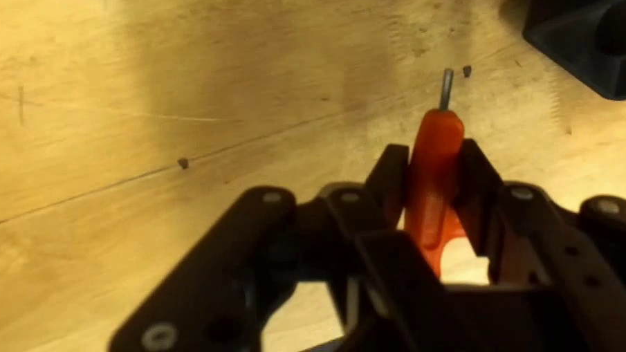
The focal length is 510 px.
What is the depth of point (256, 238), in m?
0.106
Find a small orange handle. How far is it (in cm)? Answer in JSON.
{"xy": [432, 225], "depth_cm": 15.9}
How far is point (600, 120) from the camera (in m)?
0.294
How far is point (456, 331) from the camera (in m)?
0.073
